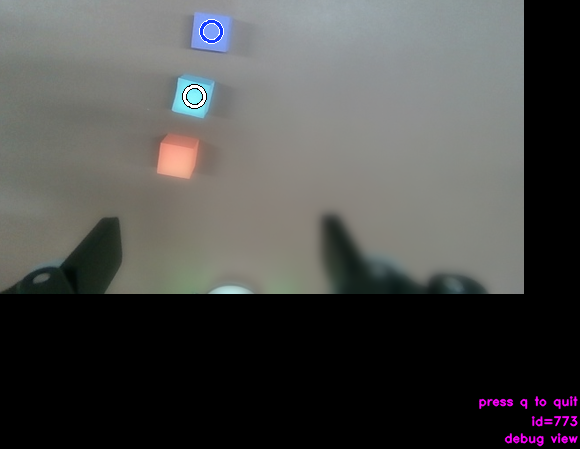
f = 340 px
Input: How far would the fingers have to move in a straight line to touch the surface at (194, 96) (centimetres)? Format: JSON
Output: {"estimate_cm": 44.7}
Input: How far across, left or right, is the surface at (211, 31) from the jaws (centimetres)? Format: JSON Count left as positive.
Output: {"left_cm": 4.0}
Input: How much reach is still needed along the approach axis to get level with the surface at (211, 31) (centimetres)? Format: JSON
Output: {"estimate_cm": 42.8}
